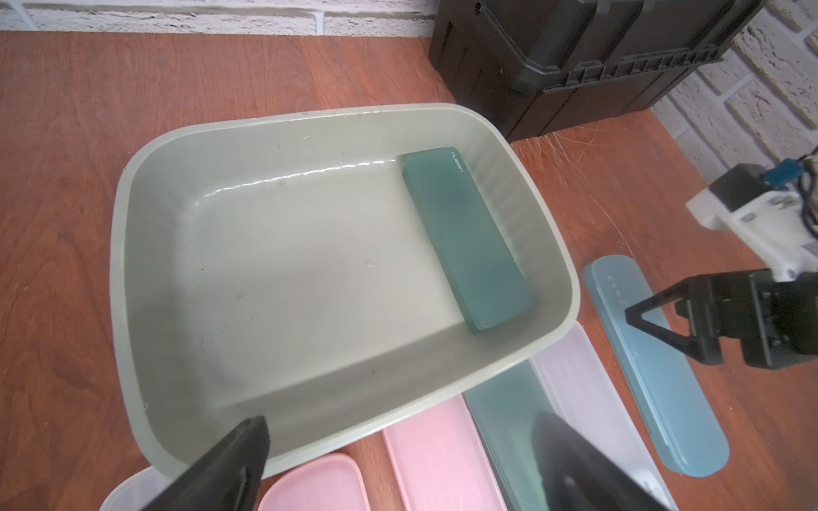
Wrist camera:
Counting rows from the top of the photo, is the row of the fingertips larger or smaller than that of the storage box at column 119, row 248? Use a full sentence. The row number is larger for the fingertips.
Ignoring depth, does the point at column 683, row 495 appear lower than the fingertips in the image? Yes.
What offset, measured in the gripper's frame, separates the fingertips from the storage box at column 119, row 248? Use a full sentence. Reaching the storage box at column 119, row 248 means the fingers travel 194 millimeters to the left, 8 millimeters up and 115 millimeters forward.
